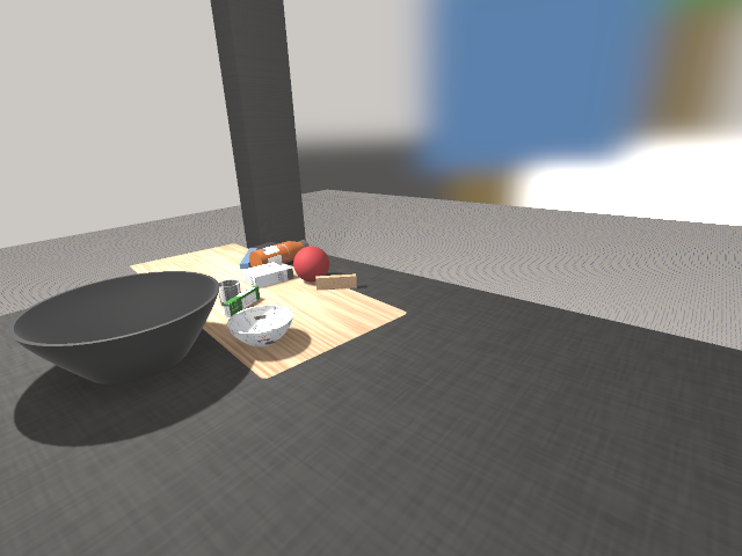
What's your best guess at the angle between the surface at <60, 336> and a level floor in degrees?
57
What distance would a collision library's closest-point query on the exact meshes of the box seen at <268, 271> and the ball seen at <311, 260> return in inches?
0.4
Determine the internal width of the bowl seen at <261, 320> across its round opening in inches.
3.2
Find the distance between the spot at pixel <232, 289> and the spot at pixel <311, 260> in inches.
5.7
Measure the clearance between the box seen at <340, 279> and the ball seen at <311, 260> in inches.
0.4
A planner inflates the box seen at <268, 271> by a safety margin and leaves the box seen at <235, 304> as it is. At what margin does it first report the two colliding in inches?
1.7
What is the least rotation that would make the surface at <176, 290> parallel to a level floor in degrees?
59
